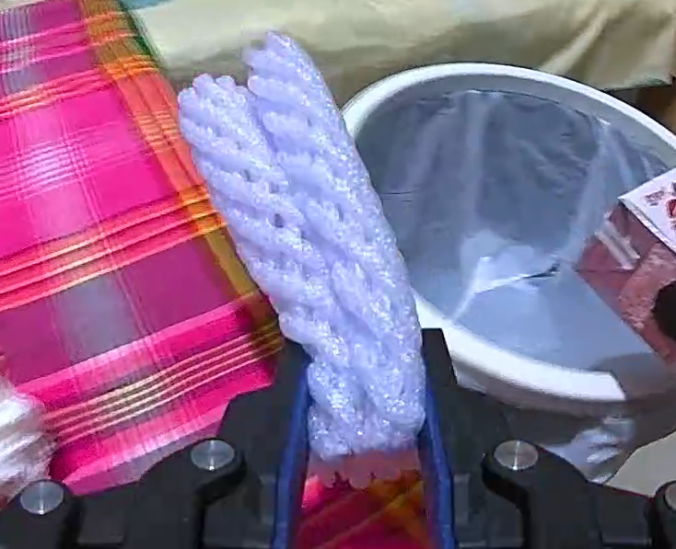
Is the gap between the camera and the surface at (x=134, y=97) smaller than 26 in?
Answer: Yes
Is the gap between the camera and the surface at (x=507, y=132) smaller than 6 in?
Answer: No
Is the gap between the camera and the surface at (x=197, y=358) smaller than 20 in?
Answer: Yes
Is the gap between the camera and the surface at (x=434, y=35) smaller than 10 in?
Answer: No
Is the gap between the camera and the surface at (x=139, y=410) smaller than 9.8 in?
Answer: Yes
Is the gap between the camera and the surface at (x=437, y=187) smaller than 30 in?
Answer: Yes
